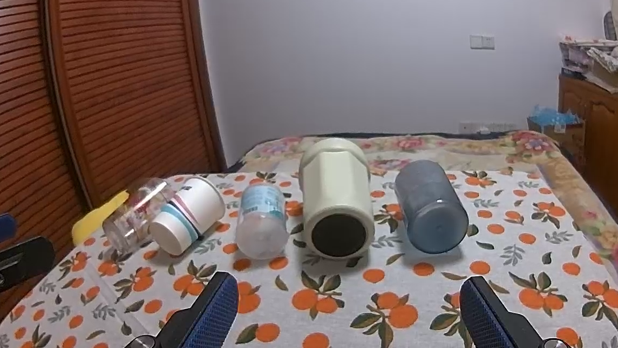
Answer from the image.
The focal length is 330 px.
[INFO] the cream faceted tumbler at (335,172) real width: 7 centimetres
[INFO] far object the slatted wooden wardrobe vs the blue label at (266,198): the slatted wooden wardrobe
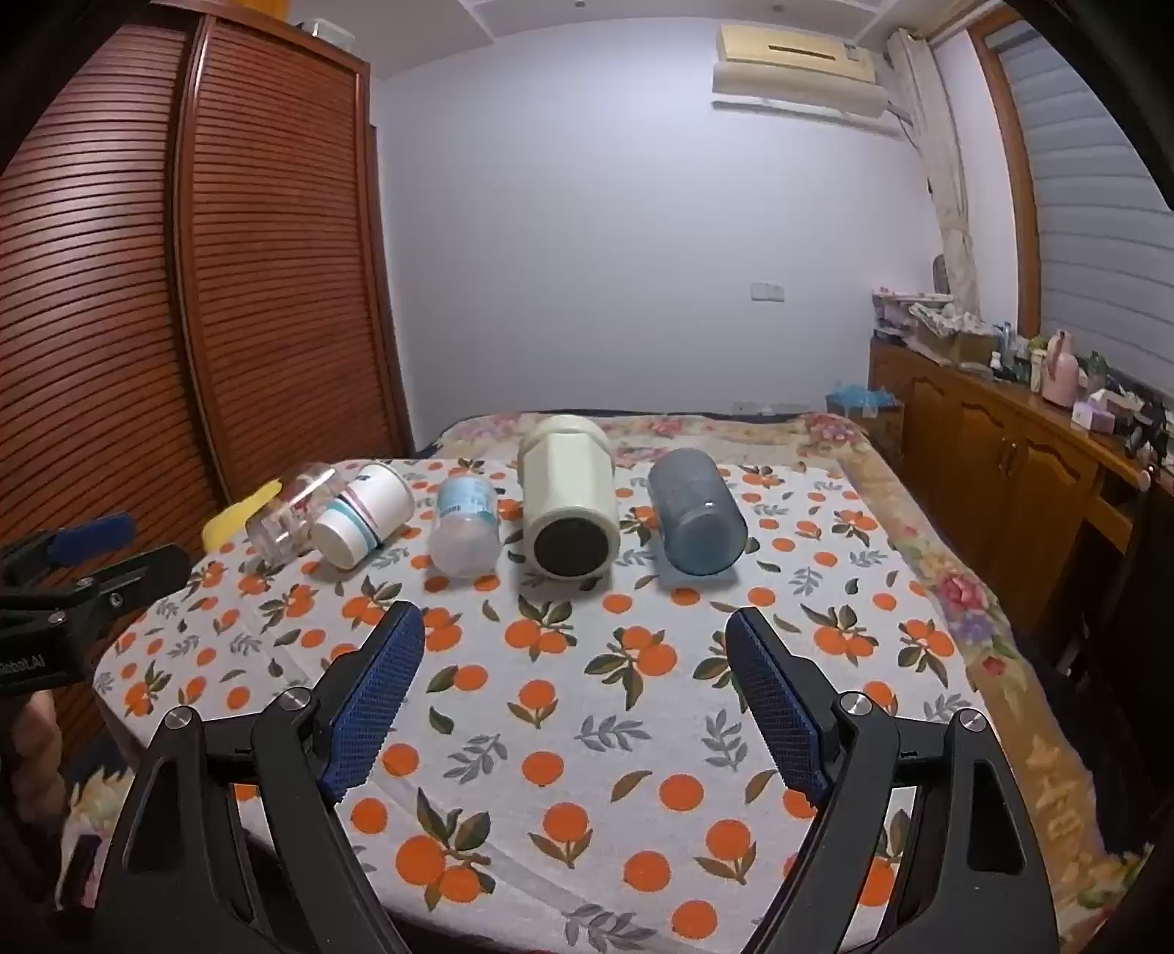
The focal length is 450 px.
[INFO] far object the slatted wooden wardrobe vs the cream faceted tumbler: the slatted wooden wardrobe
